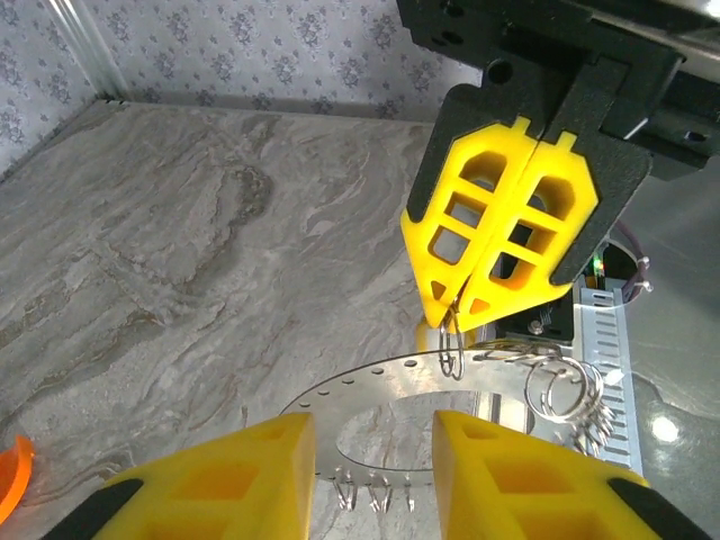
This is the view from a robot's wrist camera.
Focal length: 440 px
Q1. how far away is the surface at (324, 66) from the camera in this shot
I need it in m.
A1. 0.708 meters or so.

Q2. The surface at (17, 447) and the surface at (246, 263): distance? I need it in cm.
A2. Just about 26.3 centimeters.

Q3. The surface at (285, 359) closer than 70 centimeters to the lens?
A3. yes

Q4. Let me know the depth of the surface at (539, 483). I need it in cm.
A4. Roughly 7.1 centimeters.

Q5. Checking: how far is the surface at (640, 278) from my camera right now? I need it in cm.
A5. About 44.2 centimeters.

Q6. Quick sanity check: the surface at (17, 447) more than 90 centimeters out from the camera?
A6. no

